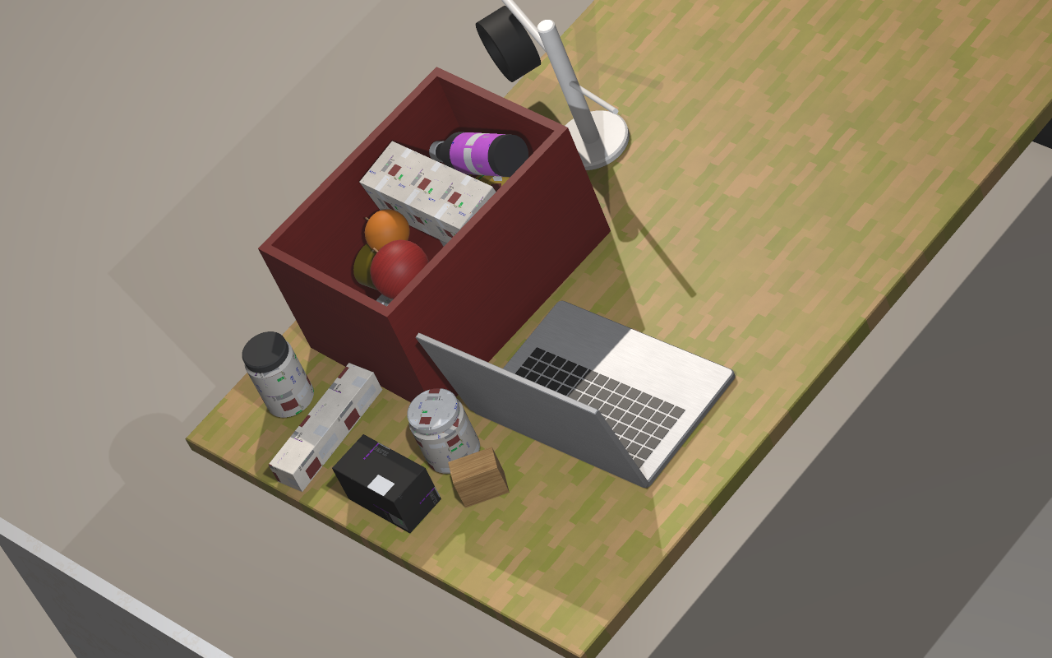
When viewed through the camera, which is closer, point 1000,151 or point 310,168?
point 1000,151

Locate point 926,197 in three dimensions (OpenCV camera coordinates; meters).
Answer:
(0.554, -0.181, 4.750)

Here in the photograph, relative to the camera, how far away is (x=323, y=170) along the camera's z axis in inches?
247.63

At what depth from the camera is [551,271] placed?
481.9cm

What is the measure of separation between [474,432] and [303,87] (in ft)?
6.238

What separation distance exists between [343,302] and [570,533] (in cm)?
45.1

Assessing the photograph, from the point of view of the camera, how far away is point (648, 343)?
4712 mm

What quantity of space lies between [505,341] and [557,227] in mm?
176

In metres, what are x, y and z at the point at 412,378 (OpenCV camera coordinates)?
(-0.155, 0.068, 4.706)

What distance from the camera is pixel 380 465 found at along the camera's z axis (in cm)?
463.0

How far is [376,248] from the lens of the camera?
478.5 centimetres

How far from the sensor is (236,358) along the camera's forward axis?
19.848ft

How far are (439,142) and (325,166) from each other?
142.3 centimetres

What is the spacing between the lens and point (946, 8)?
4972 millimetres

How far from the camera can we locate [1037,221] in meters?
5.710

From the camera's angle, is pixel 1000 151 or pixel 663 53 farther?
pixel 663 53

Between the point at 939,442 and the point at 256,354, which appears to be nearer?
the point at 256,354
